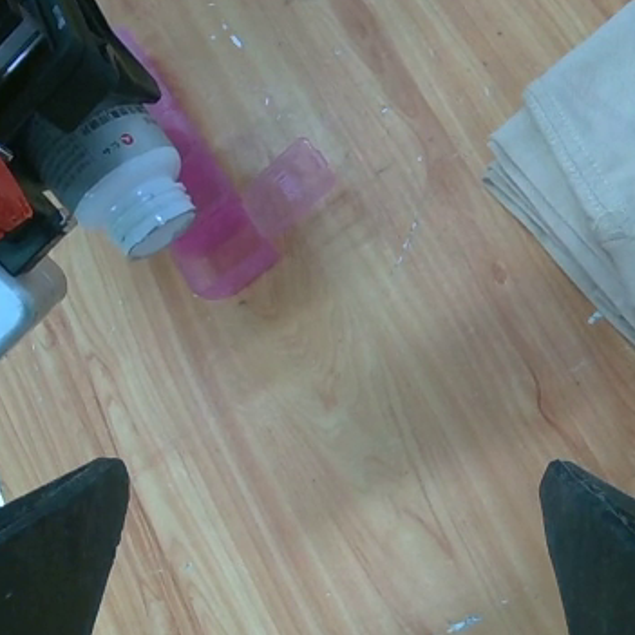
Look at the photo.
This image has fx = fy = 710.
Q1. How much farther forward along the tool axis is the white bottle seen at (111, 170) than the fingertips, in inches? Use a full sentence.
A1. The along-axis distance from the fingertips to the white bottle seen at (111, 170) works out to 5.9 in.

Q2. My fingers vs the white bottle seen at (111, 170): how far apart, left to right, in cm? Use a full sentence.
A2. The lateral offset of the white bottle seen at (111, 170) from the gripper fingertips is 8.8 cm left.

